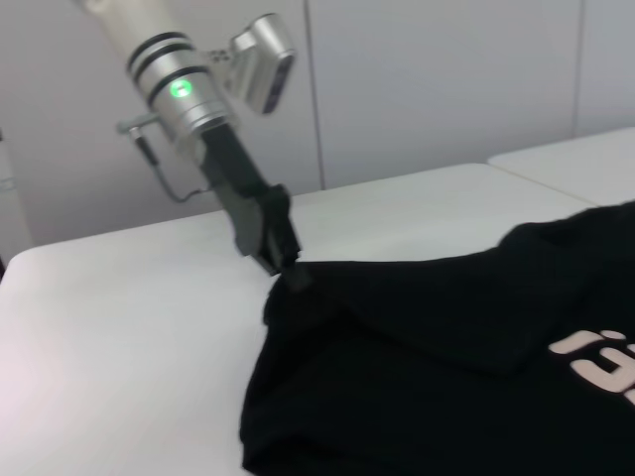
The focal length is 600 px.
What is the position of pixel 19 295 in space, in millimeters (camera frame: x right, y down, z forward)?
(-288, 53, 575)

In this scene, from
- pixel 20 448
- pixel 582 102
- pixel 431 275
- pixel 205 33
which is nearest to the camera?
pixel 20 448

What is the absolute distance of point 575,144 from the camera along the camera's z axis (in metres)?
0.859

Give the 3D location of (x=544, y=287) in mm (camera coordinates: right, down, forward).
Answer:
(171, 37, 468)

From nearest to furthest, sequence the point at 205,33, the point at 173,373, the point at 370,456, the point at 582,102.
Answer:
the point at 370,456 < the point at 173,373 < the point at 205,33 < the point at 582,102

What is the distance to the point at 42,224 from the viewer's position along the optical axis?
0.804m

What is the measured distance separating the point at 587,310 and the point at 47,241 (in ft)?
2.222

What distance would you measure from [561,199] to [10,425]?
557 millimetres

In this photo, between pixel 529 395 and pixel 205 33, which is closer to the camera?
pixel 529 395

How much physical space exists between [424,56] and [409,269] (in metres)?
0.443

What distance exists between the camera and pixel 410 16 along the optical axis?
0.822 meters

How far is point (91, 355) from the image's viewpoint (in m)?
0.461

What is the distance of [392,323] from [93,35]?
1.787 ft

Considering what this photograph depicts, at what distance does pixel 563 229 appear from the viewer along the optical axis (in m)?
0.559

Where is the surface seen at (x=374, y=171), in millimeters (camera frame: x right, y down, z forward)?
(75, -101, 885)

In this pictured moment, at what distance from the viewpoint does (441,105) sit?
0.873 meters

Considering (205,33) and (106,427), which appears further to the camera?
(205,33)

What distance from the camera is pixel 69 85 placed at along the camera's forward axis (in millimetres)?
752

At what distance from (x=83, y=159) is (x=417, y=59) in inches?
18.47

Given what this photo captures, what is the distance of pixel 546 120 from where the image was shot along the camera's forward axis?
36.05 inches

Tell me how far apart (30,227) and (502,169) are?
24.64 inches

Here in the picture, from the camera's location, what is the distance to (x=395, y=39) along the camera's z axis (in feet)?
2.715
